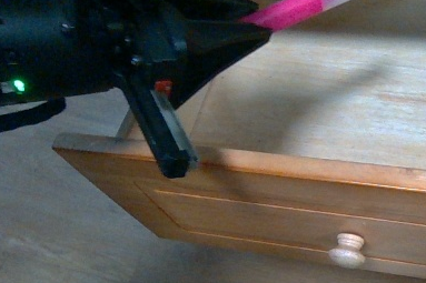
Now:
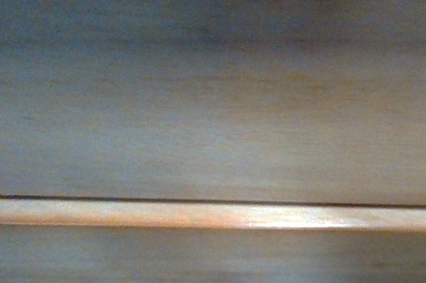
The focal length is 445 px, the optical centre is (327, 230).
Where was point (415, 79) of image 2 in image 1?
out of view
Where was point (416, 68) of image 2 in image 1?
out of view
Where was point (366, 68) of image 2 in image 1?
out of view
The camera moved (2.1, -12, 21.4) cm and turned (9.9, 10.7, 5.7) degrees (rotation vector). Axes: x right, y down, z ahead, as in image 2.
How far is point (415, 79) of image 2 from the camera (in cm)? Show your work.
In image 1: out of view, so can't triangulate
Depth ≈ 6.6 cm
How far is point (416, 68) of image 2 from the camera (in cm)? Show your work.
In image 1: out of view, so can't triangulate
Depth ≈ 6.4 cm
